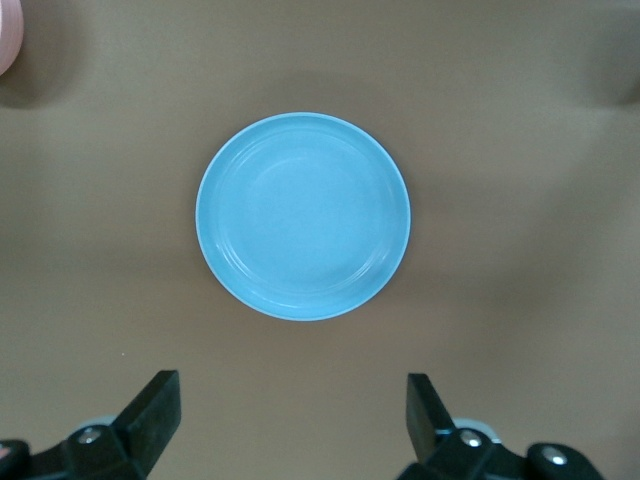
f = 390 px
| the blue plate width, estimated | 20.0 cm. |
